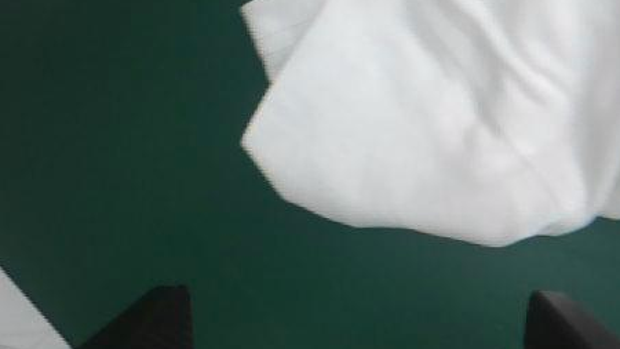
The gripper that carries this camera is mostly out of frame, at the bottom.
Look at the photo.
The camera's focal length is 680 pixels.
Tool tip up/down in camera frame to the T-shirt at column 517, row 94 ... Up.
side shift to align with the T-shirt ... Right 5.3 cm.
forward gap from the fingertips along the tool axis to the T-shirt ... 11.2 cm.
